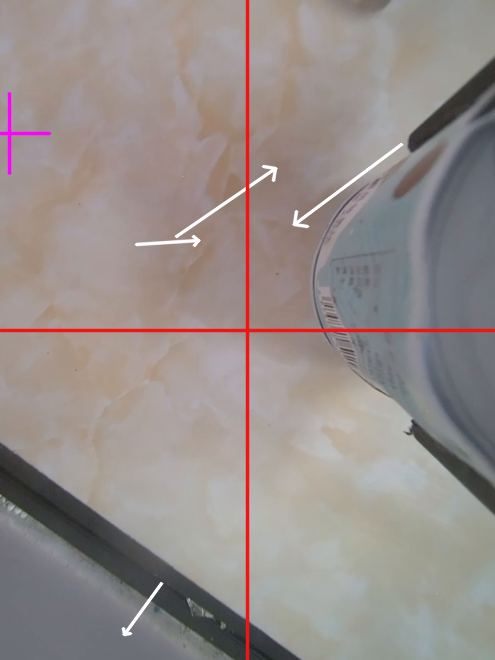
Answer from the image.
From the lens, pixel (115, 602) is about 190 mm away.
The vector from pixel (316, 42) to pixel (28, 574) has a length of 261 mm.
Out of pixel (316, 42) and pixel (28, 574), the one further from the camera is pixel (28, 574).
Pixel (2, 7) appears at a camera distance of 110 mm.
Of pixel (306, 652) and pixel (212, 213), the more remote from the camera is pixel (306, 652).
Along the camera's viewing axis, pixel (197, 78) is 114 mm out.
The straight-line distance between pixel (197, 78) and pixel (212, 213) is 50 mm.
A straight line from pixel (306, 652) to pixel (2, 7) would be 271 mm long.
